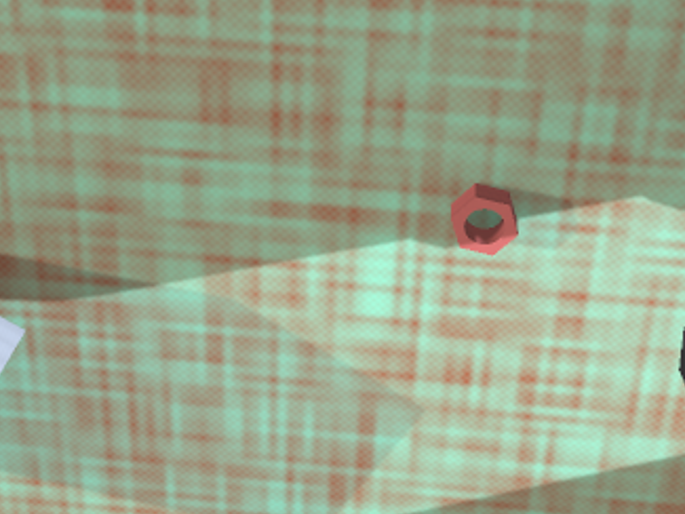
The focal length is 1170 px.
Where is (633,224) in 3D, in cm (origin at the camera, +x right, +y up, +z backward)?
(4.7, 0.5, -18.9)

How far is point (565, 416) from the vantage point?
21.0cm

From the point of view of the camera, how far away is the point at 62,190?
19.6 centimetres

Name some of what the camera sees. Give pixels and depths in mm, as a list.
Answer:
- nut (483, 236): 190 mm

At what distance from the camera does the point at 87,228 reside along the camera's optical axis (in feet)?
0.655

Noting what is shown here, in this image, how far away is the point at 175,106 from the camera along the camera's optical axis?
186 mm

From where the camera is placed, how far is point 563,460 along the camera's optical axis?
0.707ft

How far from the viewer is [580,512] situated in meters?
0.221

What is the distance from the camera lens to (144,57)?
182mm

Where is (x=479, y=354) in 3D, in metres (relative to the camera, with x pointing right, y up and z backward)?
(0.024, -0.017, -0.205)

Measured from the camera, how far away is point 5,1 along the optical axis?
17.9cm
